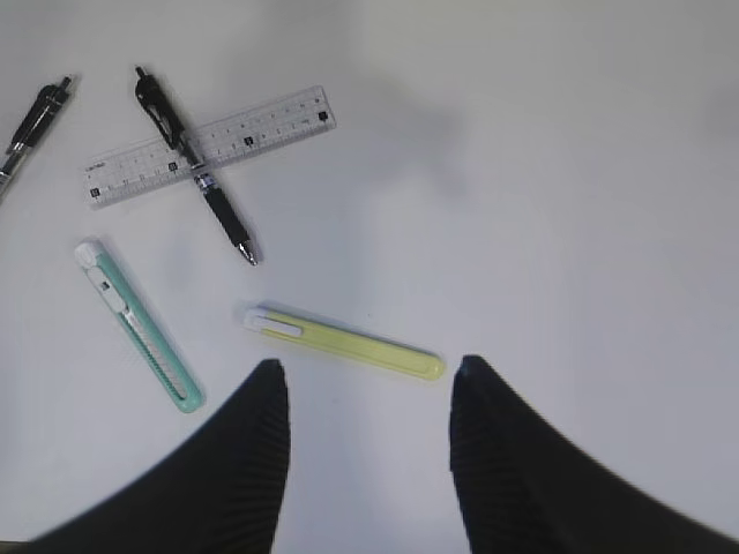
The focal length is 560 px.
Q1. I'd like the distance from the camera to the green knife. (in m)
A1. 0.364

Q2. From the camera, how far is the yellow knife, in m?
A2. 0.354

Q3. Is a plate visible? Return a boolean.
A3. False

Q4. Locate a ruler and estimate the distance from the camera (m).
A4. (214, 144), 0.363m

